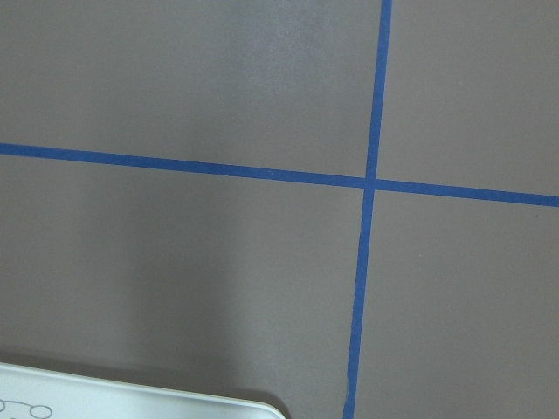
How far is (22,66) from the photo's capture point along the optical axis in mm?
366

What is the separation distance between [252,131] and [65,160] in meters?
0.17

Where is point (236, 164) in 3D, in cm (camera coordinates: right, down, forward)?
(-4.0, -4.0, 37.3)

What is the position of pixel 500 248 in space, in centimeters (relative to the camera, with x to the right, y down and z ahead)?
(20.9, 3.8, 38.3)

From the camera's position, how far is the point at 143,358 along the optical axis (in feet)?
1.21

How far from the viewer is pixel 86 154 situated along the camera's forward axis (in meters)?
0.37

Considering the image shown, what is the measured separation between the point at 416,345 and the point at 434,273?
0.228 feet

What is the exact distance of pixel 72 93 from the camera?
0.37 meters

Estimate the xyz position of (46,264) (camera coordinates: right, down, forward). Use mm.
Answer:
(-212, 52, 365)

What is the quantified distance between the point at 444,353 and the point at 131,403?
292 mm

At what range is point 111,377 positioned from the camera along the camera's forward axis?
0.37 meters

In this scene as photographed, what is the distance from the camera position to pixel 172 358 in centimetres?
36.9

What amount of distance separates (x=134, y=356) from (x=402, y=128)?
326mm

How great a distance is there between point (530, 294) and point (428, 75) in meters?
0.23

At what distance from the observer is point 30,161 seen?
365 mm

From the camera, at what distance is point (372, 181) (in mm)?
378

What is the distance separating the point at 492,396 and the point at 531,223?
169 mm

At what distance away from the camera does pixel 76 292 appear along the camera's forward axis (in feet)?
1.20
